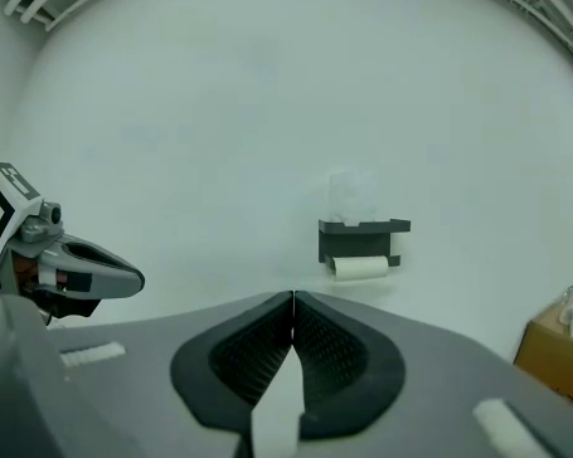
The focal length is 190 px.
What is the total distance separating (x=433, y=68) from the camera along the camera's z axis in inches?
12.69

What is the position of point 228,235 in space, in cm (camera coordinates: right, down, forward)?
(-12.6, 1.7, 41.1)

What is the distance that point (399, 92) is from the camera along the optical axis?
345 millimetres

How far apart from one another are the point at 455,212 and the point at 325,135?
1.205 feet

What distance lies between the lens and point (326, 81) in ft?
1.175

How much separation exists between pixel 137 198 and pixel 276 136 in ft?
1.266

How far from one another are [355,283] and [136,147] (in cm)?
64.6

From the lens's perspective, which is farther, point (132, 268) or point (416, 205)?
point (416, 205)

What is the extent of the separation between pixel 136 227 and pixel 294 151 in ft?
1.442

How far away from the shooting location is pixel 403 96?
34.5cm

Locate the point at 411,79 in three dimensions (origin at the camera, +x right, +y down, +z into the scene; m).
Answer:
(0.318, -0.372, 0.336)

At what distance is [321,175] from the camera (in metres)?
0.383

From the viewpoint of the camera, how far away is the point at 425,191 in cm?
36.7

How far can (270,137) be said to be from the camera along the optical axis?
1.257 ft

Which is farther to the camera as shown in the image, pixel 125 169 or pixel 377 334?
pixel 125 169

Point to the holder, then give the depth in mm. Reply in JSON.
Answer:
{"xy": [364, 232], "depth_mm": 319}

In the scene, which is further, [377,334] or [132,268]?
[132,268]

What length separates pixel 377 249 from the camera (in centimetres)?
38.1
